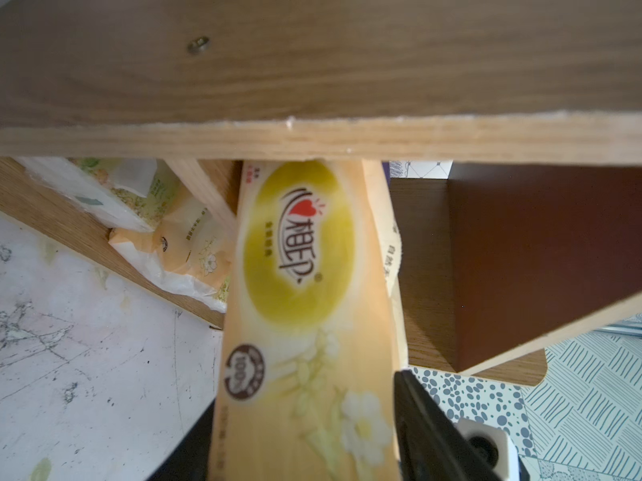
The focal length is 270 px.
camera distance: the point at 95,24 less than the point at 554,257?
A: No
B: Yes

B

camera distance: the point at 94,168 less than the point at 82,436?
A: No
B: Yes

B

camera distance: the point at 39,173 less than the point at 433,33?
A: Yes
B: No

B

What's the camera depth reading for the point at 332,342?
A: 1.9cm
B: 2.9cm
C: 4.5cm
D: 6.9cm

D

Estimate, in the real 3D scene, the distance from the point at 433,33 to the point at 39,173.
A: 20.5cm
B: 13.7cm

A

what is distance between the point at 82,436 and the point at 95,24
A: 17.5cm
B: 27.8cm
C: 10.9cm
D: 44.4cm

B

